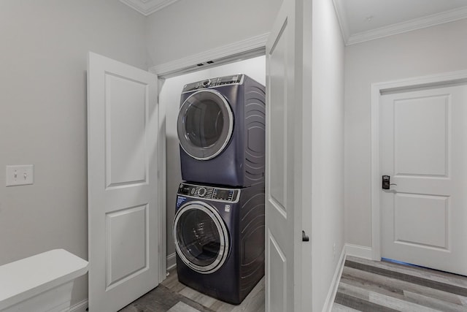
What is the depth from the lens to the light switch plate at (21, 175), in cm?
141.1
